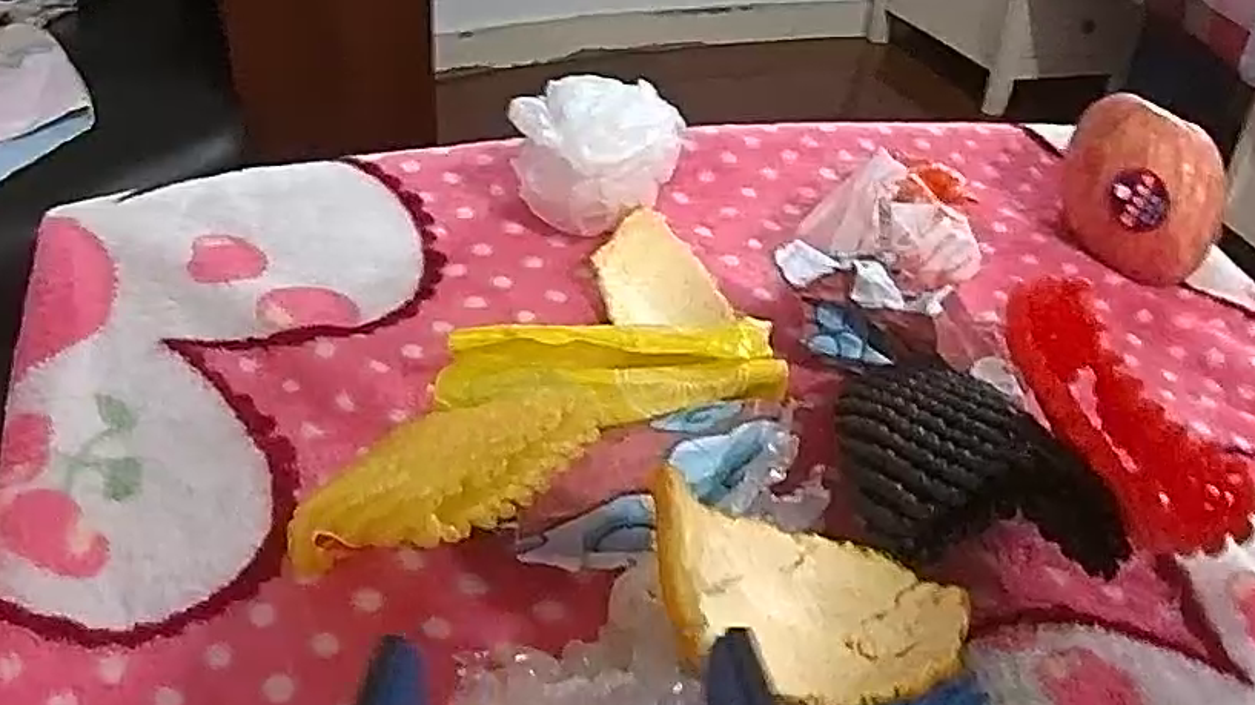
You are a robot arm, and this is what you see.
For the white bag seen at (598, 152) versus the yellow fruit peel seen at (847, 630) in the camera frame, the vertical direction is up.
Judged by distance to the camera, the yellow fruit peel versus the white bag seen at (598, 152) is closer.
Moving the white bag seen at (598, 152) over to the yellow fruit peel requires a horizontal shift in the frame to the right.
